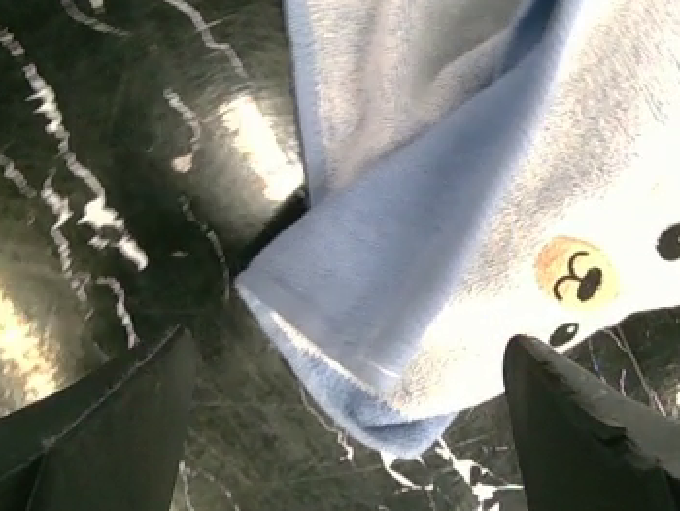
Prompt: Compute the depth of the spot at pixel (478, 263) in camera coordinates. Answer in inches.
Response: Approximately 9.6 inches.

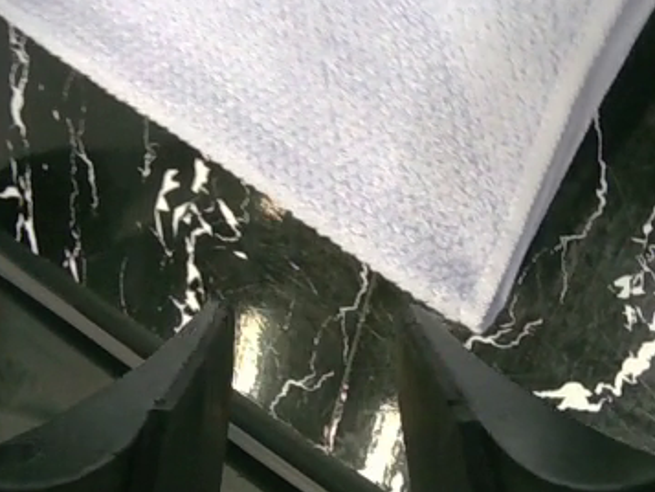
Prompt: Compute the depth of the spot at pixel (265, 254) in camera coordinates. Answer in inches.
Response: Approximately 11.0 inches.

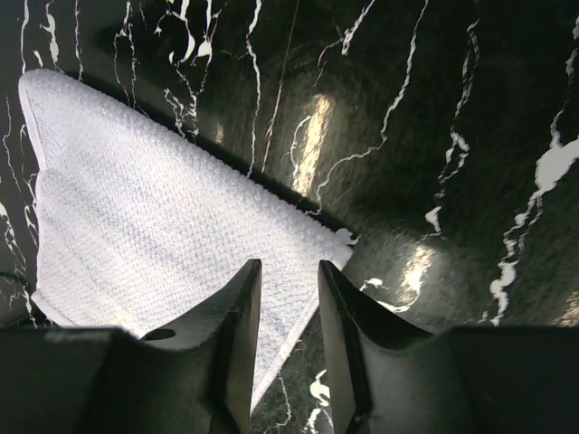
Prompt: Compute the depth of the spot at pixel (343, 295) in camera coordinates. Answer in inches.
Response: Approximately 4.0 inches.

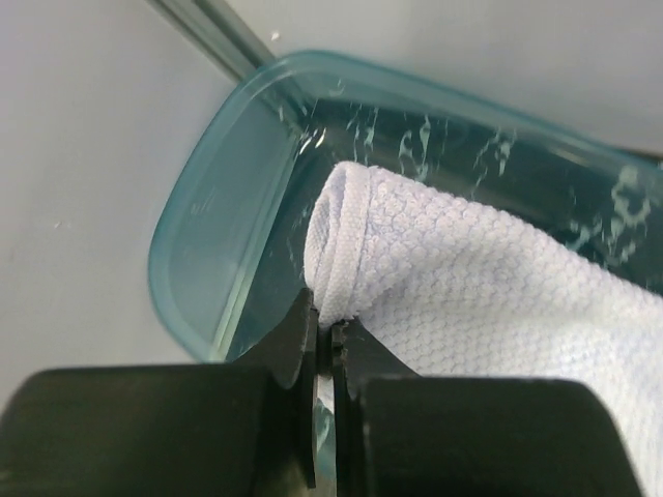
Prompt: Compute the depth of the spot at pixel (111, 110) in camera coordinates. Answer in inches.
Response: Approximately 10.5 inches.

